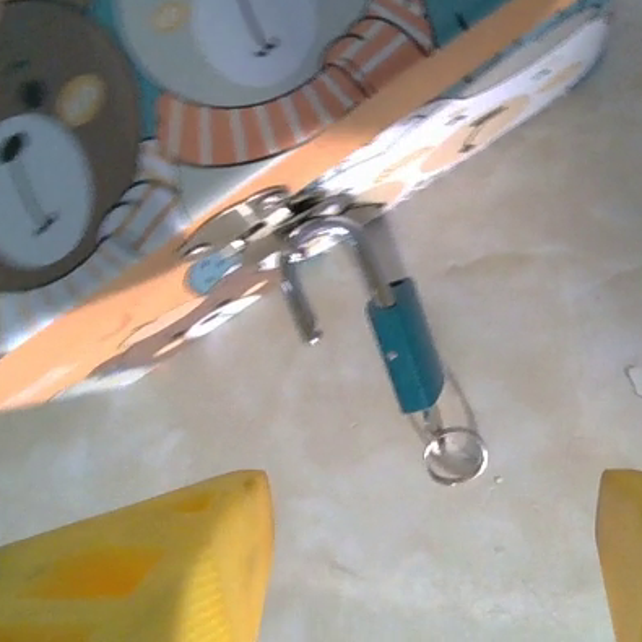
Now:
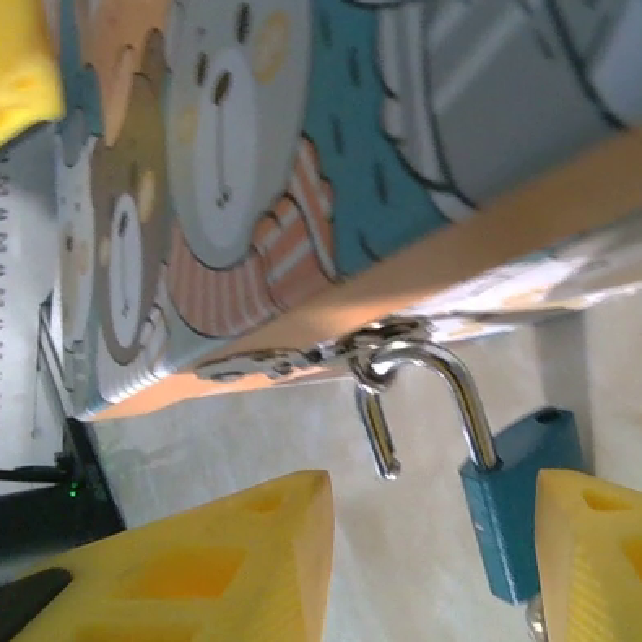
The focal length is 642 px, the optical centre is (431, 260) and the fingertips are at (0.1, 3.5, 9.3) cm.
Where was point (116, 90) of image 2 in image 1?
out of view
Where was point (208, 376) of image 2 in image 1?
[183, 253]
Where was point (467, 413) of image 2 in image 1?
[368, 270]
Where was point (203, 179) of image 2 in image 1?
[223, 45]
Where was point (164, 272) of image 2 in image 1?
[152, 145]
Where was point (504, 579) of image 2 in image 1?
[417, 396]
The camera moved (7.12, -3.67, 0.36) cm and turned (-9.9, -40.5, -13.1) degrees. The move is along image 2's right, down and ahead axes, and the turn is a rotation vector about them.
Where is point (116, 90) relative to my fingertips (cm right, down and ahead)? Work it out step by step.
Match in image 1: out of view, so can't triangulate
Depth by eye: about 11.4 cm
Right of the camera = (x - centre x) * depth / focal length = (116 - 431) * 11.4 / 642 = -5.6 cm
Down from the camera = (y - centre y) * depth / focal length = (90 - 260) * 11.4 / 642 = -3.0 cm
From the fingertips = (right, down, depth) - fingertips = (-5.6, -3.0, 11.4) - (0.1, 3.5, 9.3) = (-5.7, -6.5, 2.1) cm
Would closing now pinch that exact spot? no
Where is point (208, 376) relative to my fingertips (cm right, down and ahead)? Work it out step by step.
Match in image 1: (183, 253)
Lens distortion: small
Without the rotation = (183, 253) rotated by (9.9, 40.5, 13.1) degrees = (676, 135)
Shift in x = 676 - 208 = 468 px
Pixels from centre = 676 - 431 = 245 px
Depth = (focal length * move right - pixels from centre * move ahead) / shift = (642 * 7.12 - 245 * 0.36) / 468 = (4571.04 - 88.2) / 468 = 4482.84 / 468 = 9.6 cm
Right of the camera = (x - centre x) * depth / focal length = (208 - 431) * 9.6 / 642 = -3.3 cm
Down from the camera = (y - centre y) * depth / focal length = (376 - 260) * 9.6 / 642 = 1.7 cm
From the fingertips = (right, down, depth) - fingertips = (-3.3, 1.7, 9.6) - (0.1, 3.5, 9.3) = (-3.4, -1.8, 0.3) cm
Would closing now pinch that exact spot? maybe
